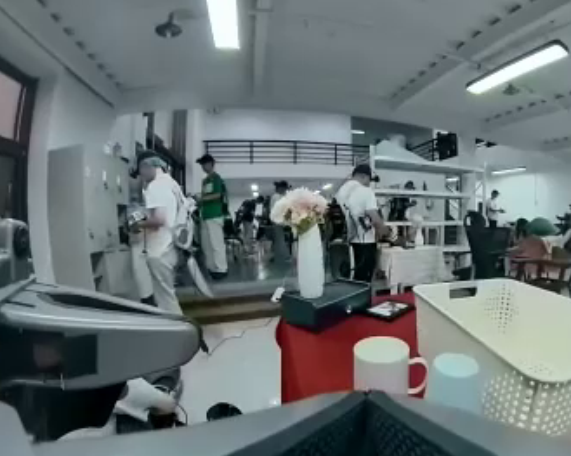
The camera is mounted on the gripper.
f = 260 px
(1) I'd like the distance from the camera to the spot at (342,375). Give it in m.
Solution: Around 0.42 meters.
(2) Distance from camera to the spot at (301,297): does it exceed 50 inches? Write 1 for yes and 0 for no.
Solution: 0
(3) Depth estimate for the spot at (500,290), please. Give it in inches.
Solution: Around 17 inches.
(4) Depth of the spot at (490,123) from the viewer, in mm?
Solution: Around 3506 millimeters.
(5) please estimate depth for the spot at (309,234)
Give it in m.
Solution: Around 0.70 meters.
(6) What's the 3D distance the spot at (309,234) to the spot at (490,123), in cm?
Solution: Around 474 centimeters.
